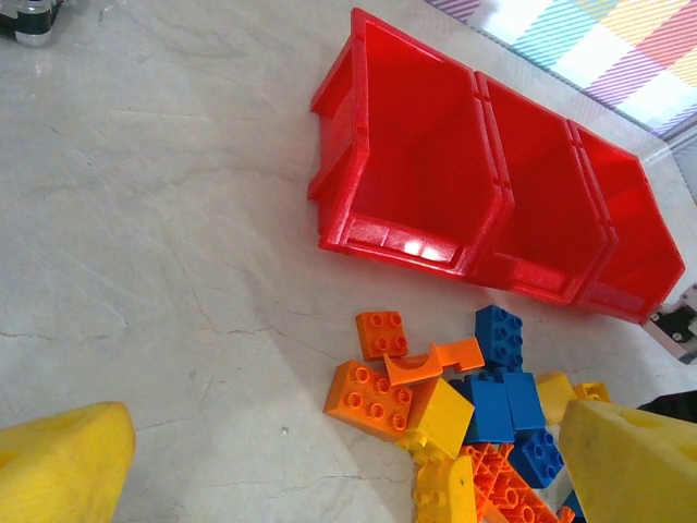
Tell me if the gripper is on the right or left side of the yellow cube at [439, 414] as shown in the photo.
Left
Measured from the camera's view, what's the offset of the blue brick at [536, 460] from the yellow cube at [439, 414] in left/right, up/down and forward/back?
8 centimeters to the right, 5 centimeters down and 4 centimeters forward
